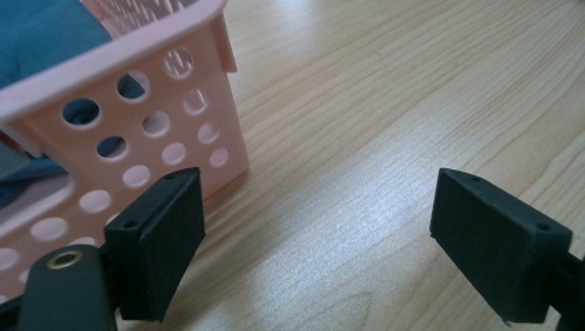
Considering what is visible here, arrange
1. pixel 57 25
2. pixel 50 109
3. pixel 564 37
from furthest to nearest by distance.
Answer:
pixel 564 37
pixel 57 25
pixel 50 109

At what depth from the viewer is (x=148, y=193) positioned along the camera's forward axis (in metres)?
0.079

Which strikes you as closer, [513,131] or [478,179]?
[478,179]

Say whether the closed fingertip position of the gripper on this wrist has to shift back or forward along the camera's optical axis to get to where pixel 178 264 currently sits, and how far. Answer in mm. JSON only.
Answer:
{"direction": "back", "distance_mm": 35}

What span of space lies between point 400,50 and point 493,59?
0.056 metres

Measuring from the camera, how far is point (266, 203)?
0.139 m

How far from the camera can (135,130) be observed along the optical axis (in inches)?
3.67

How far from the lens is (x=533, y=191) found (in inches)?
5.06

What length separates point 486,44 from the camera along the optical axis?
198mm

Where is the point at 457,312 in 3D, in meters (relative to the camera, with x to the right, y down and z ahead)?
(0.057, 0.051, 0.103)

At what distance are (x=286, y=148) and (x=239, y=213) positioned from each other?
4.3cm

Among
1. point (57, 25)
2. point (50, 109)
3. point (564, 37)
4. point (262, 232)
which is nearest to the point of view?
point (50, 109)

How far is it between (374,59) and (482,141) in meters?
0.088

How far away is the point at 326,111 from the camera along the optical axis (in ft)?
0.571

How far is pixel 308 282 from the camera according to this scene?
11.5 cm

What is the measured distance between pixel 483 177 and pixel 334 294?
8.7cm

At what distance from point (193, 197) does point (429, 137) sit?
0.121m

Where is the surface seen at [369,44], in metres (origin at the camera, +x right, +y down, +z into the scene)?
(0.054, -0.086, 0.212)

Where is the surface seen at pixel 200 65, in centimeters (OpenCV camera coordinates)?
(-2.9, -3.2, 9.6)

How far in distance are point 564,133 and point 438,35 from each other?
10.5 centimetres

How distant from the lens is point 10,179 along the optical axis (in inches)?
5.68

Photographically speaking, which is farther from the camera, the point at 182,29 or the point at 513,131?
the point at 513,131

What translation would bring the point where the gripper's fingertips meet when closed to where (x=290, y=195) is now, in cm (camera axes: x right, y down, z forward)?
(-1.1, 0.6, 2.7)

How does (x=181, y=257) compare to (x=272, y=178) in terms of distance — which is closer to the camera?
(x=181, y=257)

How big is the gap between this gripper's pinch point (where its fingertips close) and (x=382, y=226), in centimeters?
3.6

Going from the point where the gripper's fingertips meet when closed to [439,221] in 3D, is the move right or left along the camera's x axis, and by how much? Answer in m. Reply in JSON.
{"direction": "right", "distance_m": 0.036}

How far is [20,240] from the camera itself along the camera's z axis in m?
0.090
